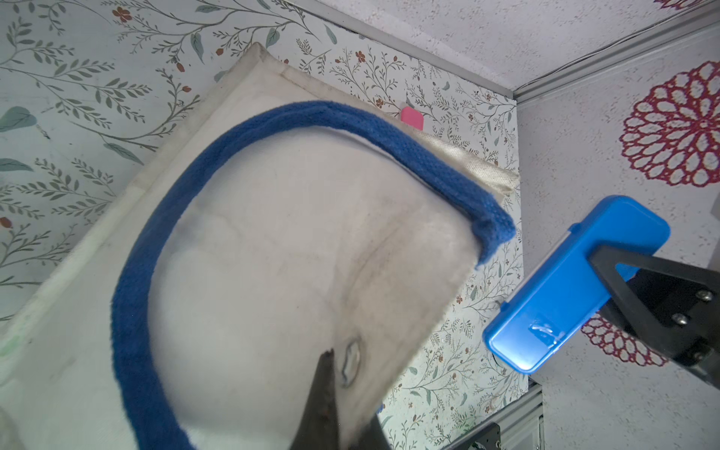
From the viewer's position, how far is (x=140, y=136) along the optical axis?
0.274 m

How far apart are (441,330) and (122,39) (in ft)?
2.017

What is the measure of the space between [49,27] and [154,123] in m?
0.113

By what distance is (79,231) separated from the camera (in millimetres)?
249

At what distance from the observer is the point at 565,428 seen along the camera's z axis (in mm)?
640

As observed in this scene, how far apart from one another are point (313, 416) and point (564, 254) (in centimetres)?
22.2

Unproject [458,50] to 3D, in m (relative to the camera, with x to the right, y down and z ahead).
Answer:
(0.245, -0.342, 0.531)

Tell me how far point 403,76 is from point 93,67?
42.6 cm

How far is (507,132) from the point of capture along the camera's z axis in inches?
23.45

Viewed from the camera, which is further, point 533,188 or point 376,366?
point 533,188

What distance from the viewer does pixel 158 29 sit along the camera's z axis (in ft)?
0.935

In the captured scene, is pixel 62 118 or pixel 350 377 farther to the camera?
pixel 62 118

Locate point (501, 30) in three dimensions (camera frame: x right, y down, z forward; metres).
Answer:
(0.307, -0.349, 0.484)

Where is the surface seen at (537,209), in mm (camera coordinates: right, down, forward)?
(529, -35, 681)

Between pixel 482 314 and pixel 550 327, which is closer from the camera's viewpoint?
pixel 550 327

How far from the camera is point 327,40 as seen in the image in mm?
383

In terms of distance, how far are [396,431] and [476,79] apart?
0.695m

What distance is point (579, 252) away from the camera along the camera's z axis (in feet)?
0.628

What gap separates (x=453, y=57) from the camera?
53.6 cm

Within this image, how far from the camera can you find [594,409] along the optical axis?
59.0 centimetres

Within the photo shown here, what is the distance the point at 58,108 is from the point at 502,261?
0.758 meters

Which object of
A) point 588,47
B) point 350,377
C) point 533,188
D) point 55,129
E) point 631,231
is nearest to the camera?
point 350,377

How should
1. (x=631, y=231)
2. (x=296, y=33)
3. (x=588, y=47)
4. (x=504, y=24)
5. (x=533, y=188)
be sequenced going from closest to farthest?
(x=631, y=231) < (x=296, y=33) < (x=504, y=24) < (x=588, y=47) < (x=533, y=188)
